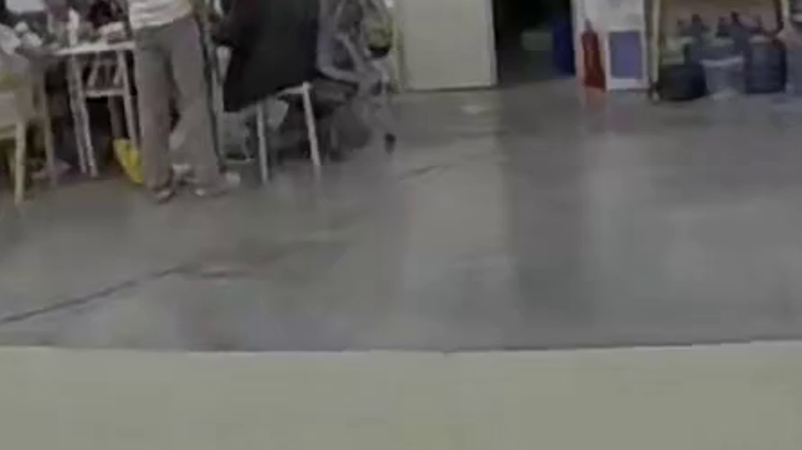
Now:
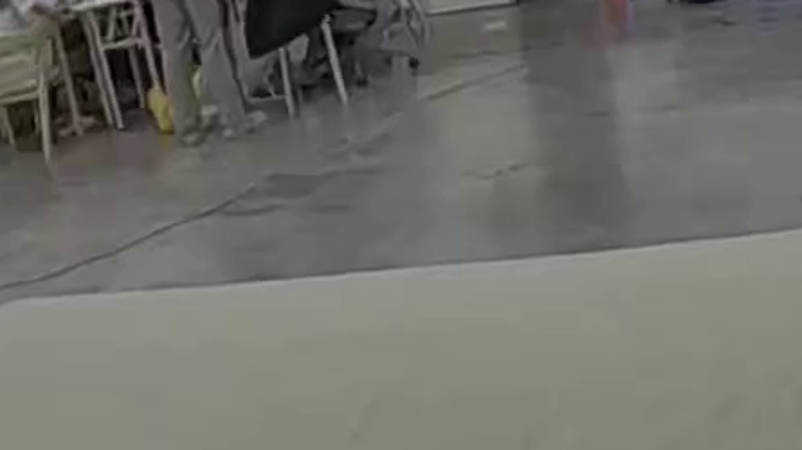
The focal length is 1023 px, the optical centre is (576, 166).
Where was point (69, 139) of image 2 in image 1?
[41, 183]
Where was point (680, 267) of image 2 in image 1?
[631, 370]
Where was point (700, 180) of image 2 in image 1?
[664, 279]
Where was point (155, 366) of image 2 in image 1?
[105, 424]
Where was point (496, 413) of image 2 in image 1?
out of view
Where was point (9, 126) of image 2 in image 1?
out of view
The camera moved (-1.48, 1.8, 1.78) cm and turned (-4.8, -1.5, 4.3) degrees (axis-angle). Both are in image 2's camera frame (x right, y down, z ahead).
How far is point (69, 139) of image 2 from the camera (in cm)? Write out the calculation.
Same point in image 1: (41, 183)
Lens distortion: too large to triangulate
Depth: about 546.1 cm
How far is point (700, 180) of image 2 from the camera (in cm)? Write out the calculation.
Same point in image 1: (664, 279)
Lens distortion: small
Corrected for the turn = (664, 279) rotated by (4.8, 1.5, -4.3) degrees = (695, 185)
Parallax in x = 695 - 700 = -5 px, too small to triangulate
Depth: about 341.1 cm
